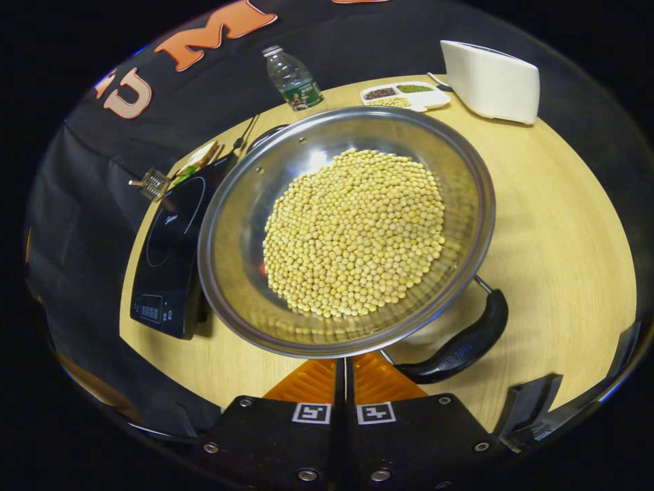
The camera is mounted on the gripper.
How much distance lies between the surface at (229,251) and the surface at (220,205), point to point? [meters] Roughly 0.058 m
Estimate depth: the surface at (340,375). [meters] Roughly 0.093 m
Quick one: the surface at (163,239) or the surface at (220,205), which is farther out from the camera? The surface at (163,239)
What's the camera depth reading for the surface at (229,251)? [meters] Roughly 0.200 m
